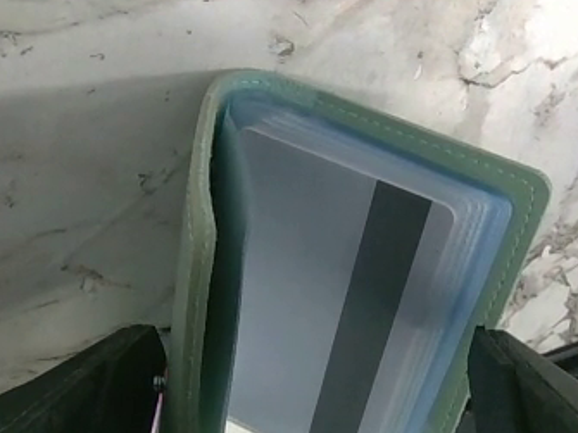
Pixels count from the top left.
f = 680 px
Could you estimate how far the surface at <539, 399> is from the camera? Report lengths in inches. The surface at <539, 399> sits 3.9 in from the camera.
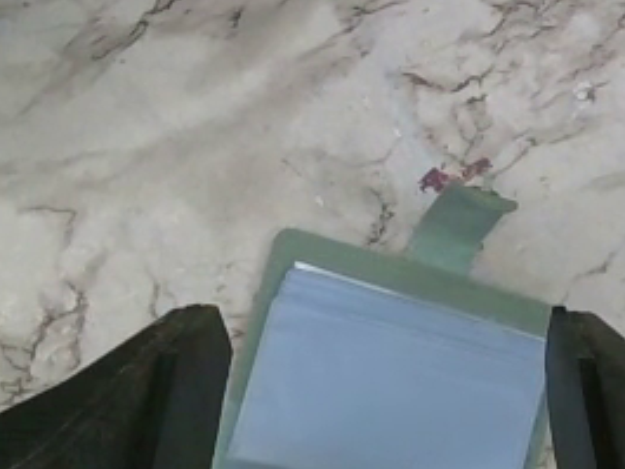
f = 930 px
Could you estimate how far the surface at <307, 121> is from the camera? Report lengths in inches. The surface at <307, 121> sits 12.3 in from the camera.
